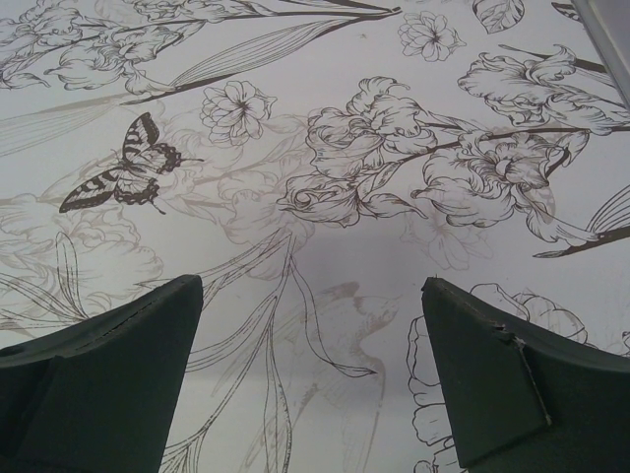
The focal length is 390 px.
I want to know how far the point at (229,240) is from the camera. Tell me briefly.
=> It's 0.23 m away.
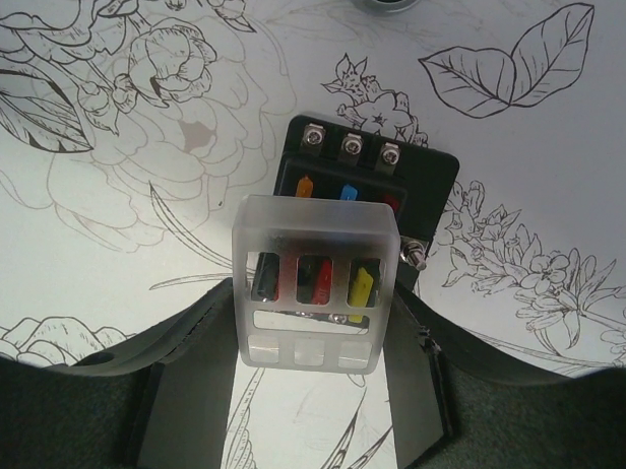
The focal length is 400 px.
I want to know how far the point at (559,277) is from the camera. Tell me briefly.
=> It's 0.19 m away.
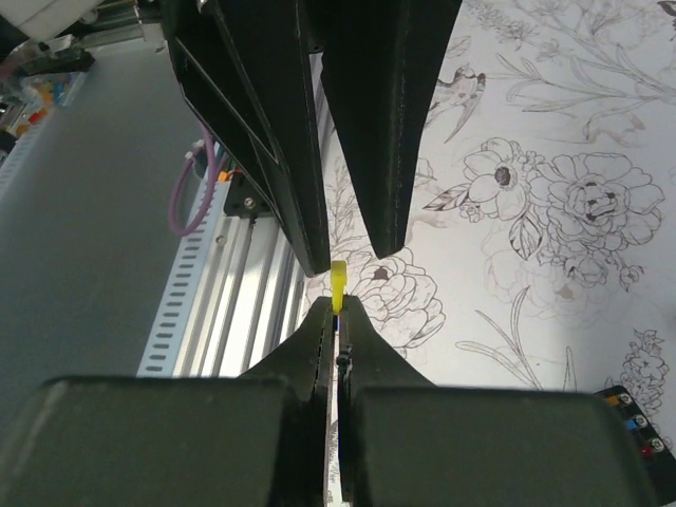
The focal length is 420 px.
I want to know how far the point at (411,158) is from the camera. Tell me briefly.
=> It's 0.12 m away.
